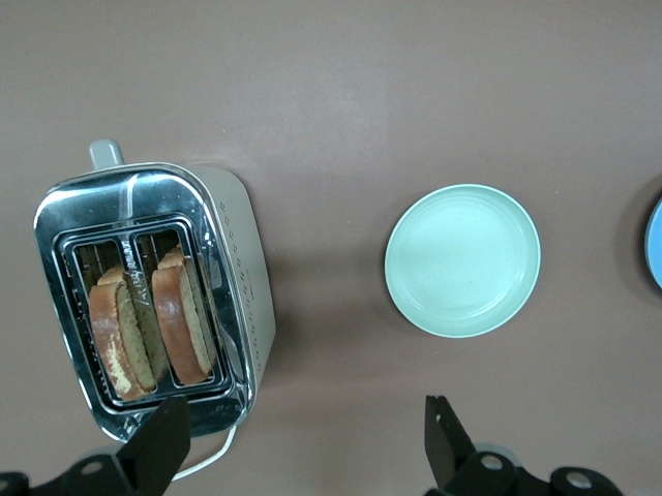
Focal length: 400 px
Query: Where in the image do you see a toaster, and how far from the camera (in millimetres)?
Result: (243, 300), 360 mm
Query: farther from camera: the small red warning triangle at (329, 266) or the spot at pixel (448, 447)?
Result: not in frame
